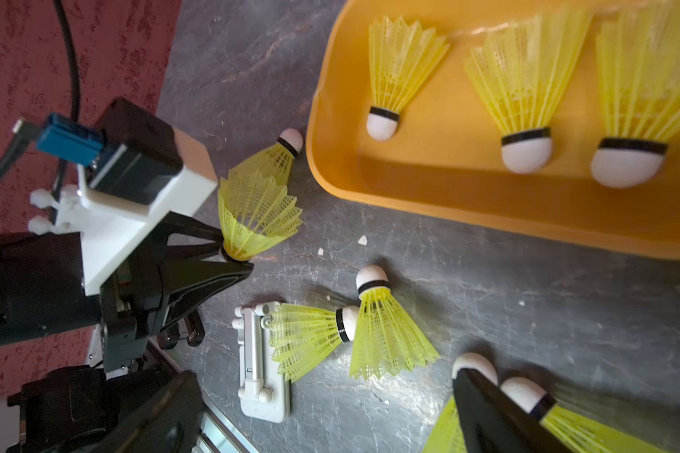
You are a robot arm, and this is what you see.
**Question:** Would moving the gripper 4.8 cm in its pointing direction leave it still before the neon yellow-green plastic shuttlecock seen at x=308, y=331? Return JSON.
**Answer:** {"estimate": true}

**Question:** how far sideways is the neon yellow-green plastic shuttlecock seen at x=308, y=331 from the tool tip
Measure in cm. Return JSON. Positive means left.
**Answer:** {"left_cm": 1.6}

